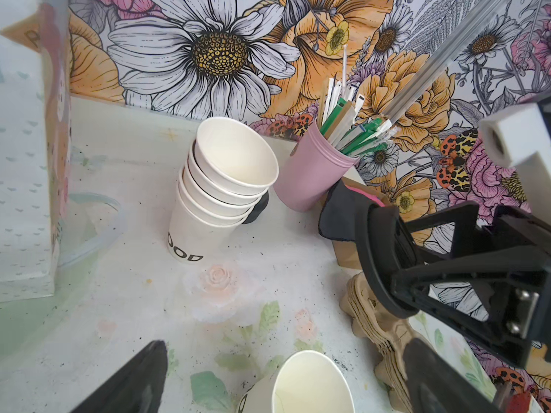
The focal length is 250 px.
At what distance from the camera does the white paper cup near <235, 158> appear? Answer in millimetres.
275
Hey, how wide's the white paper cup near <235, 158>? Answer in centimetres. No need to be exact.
9
